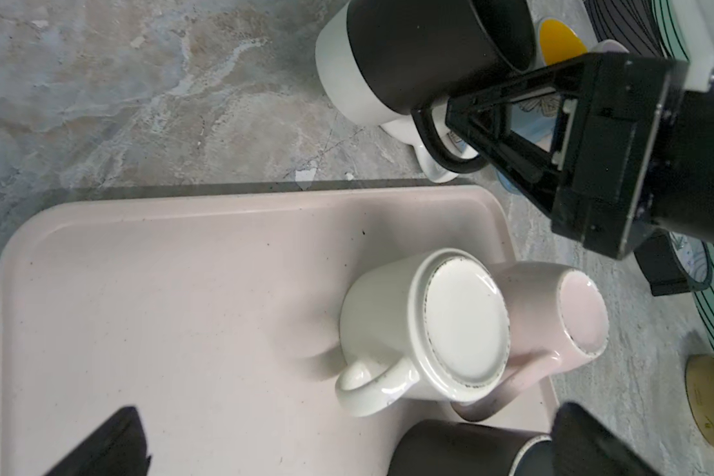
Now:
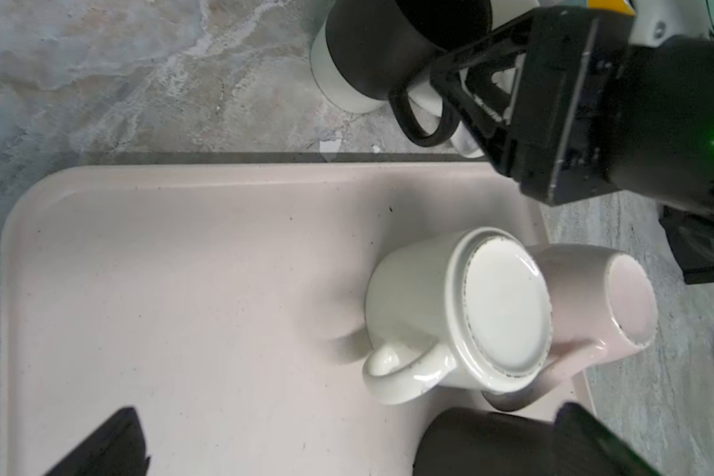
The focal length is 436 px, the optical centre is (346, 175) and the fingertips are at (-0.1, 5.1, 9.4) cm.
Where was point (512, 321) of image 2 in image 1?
[471, 335]
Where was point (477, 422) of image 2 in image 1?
[448, 432]
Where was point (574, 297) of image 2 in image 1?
[531, 311]
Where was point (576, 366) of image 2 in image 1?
[534, 376]
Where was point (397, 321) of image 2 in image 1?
[367, 338]
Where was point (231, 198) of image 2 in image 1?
[212, 227]
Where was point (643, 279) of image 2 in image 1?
[593, 292]
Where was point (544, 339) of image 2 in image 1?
[502, 351]
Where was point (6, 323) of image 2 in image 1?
[0, 350]
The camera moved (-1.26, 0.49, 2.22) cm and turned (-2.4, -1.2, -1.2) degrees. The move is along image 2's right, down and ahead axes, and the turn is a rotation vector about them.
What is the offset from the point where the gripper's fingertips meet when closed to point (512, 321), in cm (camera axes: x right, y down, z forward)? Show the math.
Same point in image 1: (471, 335)
Lens distortion: small
Corrected for the turn = (471, 335) rotated by (2.4, 1.2, 1.2) degrees = (476, 318)
Shift in x = 476 - 512 = -36 px
Pixels from centre = 476 - 346 = 130 px
Depth = (focal length * move right - pixels from centre * move ahead) / shift = (436 * (-1.26) - 130 * 2.22) / (-36) = (-549.36 - 288.6) / (-36) = -837.96 / (-36) = 23.3 cm
Right of the camera ≈ 8.9 cm
Down from the camera ≈ 7.3 cm
From the fingertips = (right, down, depth) - fingertips = (8.9, 7.3, 23.3) - (-0.1, 5.1, 9.4) = (9.0, 2.2, 13.9) cm
Between the fingers? no
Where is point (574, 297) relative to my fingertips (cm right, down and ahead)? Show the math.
Same point in image 1: (531, 311)
Lens distortion: small
Corrected for the turn = (531, 311) rotated by (2.4, 1.2, 1.2) degrees = (537, 296)
Shift in x = 537 - 574 = -37 px
Pixels from centre = 537 - 346 = 191 px
Depth = (focal length * move right - pixels from centre * move ahead) / shift = (436 * (-1.26) - 191 * 2.22) / (-37) = (-549.36 - 424.02) / (-37) = -973.38 / (-37) = 26.3 cm
Right of the camera ≈ 13.8 cm
Down from the camera ≈ 6.9 cm
From the fingertips = (right, down, depth) - fingertips = (13.8, 6.9, 26.3) - (-0.1, 5.1, 9.4) = (13.9, 1.8, 16.9) cm
Between the fingers? no
